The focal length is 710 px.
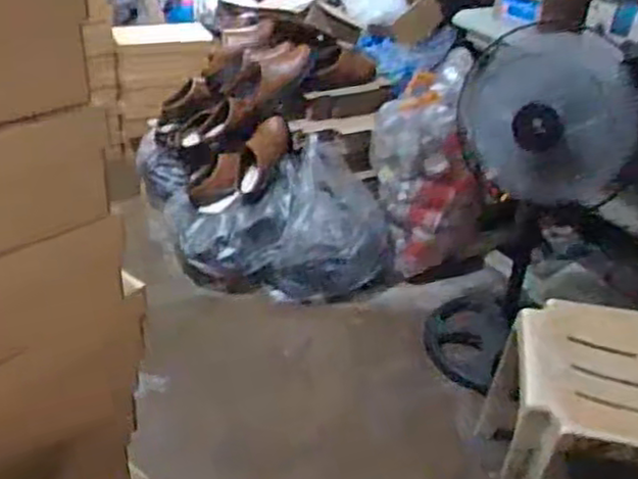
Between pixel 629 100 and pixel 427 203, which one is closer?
pixel 629 100

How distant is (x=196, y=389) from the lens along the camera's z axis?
1621 millimetres

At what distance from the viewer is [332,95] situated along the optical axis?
2012 mm

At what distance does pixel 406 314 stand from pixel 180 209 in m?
0.77

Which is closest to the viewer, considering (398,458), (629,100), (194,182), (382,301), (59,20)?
(59,20)

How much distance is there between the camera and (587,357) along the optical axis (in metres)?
1.24

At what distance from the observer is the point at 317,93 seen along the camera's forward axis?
6.667 ft

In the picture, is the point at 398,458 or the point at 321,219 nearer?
the point at 398,458

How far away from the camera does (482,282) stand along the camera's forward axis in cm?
208.6

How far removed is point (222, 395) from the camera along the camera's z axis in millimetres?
1625

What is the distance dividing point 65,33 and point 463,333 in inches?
58.23

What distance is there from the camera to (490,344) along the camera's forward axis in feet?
6.16

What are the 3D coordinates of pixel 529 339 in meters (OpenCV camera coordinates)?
(0.389, 0.185, 1.303)

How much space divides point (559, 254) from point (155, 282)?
144.4 cm

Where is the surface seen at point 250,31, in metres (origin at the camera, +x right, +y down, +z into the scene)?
(-0.199, -0.606, 2.074)

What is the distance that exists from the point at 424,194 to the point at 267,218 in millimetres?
432

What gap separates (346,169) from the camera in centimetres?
203.5

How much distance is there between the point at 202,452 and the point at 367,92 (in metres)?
1.06

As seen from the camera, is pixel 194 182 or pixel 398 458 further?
pixel 194 182

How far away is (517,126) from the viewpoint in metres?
1.54

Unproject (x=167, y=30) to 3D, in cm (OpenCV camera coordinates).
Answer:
(-53.5, -74.1, 253.1)

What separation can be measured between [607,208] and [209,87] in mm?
1189

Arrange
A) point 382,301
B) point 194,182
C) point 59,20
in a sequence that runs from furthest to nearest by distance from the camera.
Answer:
point 194,182
point 382,301
point 59,20
